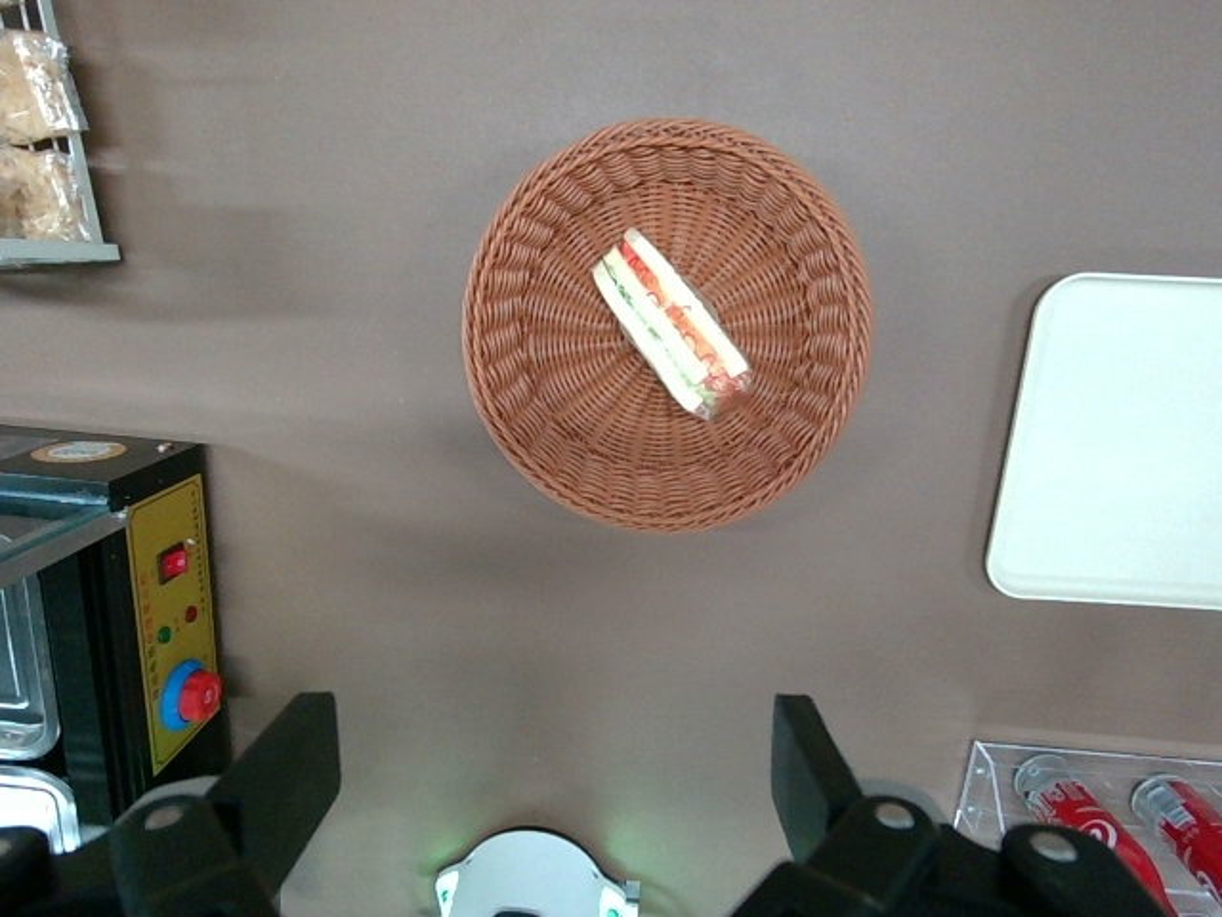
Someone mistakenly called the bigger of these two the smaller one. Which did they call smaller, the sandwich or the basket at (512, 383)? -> The basket
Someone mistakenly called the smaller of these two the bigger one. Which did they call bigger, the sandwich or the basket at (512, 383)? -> The sandwich
